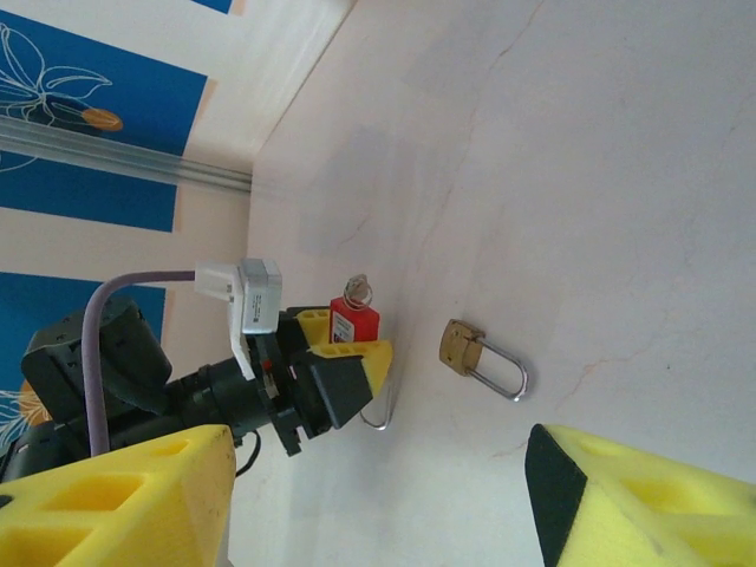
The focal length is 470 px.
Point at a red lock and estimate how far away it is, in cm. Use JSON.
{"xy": [356, 321], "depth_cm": 33.7}
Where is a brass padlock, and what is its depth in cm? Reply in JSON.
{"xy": [463, 341], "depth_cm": 28.7}
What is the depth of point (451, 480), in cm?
30.0
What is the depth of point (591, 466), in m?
0.07
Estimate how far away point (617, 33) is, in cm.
23.1
